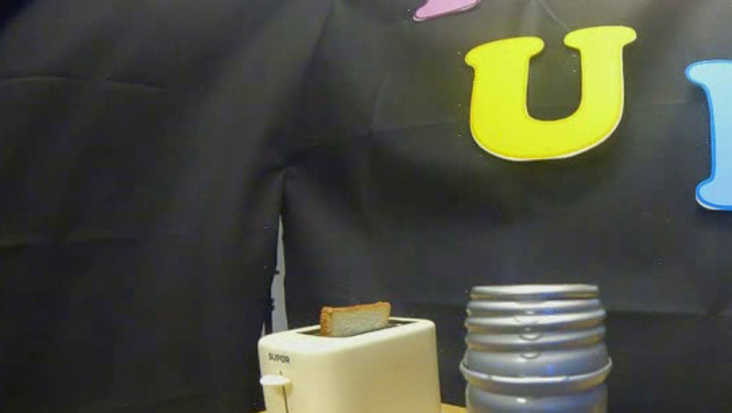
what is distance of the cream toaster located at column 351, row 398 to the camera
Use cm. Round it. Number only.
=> 42
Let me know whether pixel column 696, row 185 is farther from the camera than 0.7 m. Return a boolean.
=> False
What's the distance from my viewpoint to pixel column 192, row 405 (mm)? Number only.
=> 905
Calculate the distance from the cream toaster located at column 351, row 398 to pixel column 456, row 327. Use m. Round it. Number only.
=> 0.35
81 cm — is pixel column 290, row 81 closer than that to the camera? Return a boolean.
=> False
